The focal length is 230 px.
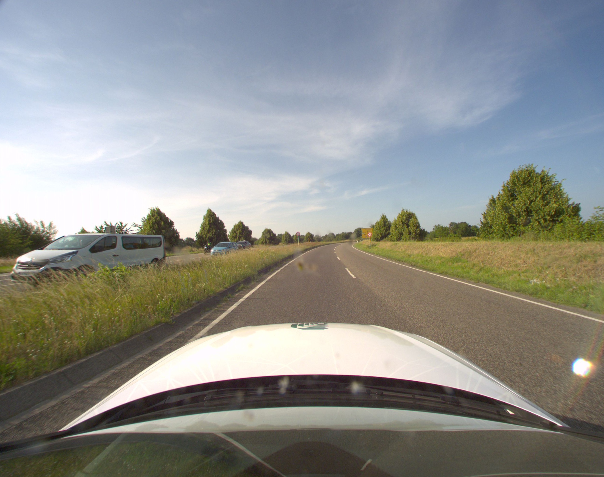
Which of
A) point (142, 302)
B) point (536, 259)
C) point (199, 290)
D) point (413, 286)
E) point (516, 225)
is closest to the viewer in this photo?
point (142, 302)

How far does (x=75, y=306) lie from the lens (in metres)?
3.99

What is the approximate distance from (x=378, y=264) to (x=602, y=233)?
9.11 m

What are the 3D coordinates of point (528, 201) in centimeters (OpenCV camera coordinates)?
(1508, -239, 1530)

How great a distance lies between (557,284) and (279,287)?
27.2 ft

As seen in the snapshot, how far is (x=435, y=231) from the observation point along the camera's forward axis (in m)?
74.3

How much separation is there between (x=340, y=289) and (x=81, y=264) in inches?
368

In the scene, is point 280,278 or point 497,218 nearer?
point 280,278

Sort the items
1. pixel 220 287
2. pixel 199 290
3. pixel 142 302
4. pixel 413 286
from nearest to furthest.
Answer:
pixel 142 302
pixel 199 290
pixel 220 287
pixel 413 286

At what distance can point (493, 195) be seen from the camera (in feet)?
57.6

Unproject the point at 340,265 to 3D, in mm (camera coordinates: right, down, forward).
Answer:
(2118, 1732, 14161)

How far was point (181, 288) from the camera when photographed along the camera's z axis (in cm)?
565

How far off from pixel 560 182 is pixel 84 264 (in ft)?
86.5

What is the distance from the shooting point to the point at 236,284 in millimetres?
7412

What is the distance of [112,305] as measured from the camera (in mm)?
4084

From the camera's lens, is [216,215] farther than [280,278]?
Yes

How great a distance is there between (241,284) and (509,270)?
10.1m

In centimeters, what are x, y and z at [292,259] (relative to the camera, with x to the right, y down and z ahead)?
(-117, 183, 1891)

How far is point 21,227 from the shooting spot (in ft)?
111

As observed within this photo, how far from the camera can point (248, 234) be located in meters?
68.2

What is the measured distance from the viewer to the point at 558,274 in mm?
7188

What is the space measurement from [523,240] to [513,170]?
31.6 feet

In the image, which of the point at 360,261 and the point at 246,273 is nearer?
the point at 246,273
